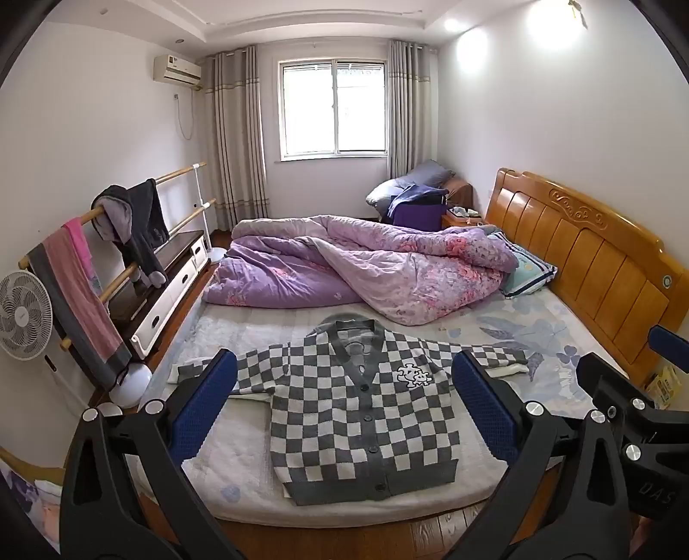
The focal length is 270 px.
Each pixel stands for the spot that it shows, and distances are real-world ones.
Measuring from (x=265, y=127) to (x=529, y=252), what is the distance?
3111mm

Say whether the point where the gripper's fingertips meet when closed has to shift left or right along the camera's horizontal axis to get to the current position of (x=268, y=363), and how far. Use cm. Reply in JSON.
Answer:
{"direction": "left", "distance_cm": 25.4}

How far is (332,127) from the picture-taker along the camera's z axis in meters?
2.950

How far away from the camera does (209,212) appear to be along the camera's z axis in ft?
10.052

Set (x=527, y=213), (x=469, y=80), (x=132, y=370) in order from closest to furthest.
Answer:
(x=132, y=370) → (x=527, y=213) → (x=469, y=80)

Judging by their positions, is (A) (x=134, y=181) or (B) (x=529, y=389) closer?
(B) (x=529, y=389)

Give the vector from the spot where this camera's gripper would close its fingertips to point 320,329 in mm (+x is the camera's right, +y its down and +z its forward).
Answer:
(-91, 165, 927)

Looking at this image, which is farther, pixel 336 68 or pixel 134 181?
pixel 336 68

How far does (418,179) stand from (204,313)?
7.828 feet

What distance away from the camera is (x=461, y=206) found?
237.6 centimetres

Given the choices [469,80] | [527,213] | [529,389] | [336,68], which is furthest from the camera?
[336,68]

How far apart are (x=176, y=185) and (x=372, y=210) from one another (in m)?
2.424

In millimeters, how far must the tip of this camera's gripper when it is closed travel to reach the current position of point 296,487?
612

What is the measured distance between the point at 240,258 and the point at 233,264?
3.01 inches

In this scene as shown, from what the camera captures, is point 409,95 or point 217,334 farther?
point 409,95

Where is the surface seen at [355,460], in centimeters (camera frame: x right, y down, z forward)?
(3.2, 45.1, 55.1)

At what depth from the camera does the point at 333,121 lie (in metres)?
2.906

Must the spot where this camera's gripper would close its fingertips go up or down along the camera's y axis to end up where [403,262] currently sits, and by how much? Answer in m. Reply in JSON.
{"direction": "up", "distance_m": 0.120}

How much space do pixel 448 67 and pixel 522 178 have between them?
1.881 m

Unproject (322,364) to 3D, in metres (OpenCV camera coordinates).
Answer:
(-0.068, 0.281, 0.854)

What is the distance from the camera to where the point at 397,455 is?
1.852 ft

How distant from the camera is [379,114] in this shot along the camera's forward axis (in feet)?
9.370

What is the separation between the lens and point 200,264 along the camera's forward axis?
2286 millimetres

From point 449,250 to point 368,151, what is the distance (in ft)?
7.730

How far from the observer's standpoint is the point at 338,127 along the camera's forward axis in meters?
2.946

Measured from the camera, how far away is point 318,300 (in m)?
1.206

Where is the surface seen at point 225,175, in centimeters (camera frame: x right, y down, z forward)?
(-152.5, -134.4, 301.5)
